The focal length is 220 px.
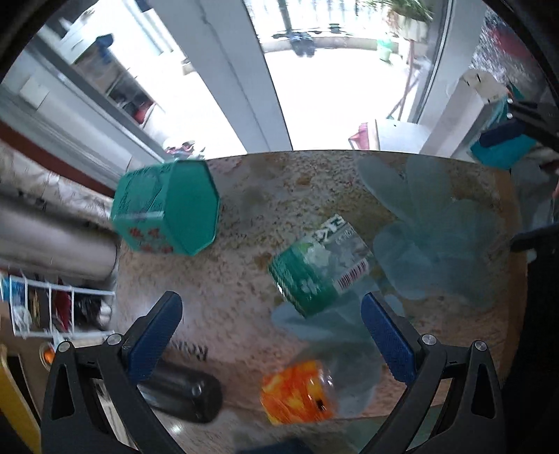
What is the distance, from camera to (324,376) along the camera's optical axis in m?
0.158

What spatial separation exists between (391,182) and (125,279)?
40.2 cm

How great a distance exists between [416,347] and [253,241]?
0.202 m

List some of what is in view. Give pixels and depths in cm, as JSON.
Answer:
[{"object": "teal hexagonal box", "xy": [167, 209], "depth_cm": 16.9}, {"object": "black flask", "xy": [185, 391], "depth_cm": 16.0}, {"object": "green label", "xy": [319, 265], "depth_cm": 15.9}, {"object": "orange-labelled cup", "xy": [297, 393], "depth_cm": 13.9}]

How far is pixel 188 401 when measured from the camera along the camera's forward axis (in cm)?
15.3

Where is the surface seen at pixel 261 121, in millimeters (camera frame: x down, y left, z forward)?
(-351, 43, 613)

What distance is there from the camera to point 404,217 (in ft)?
0.697

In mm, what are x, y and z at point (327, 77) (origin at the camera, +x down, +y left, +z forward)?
(-1164, -392, 1273)

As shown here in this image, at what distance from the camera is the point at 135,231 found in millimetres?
184

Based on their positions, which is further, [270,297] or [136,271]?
[136,271]

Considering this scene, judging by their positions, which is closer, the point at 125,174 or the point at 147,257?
the point at 125,174

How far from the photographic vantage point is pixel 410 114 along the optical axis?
1.777 feet

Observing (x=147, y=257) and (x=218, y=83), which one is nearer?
(x=147, y=257)

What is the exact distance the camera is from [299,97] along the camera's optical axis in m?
1.266

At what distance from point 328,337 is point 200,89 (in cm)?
202.2

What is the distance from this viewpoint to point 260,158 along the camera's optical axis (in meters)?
0.270

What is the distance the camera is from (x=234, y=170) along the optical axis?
0.899 ft

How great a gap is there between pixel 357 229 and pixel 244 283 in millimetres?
138
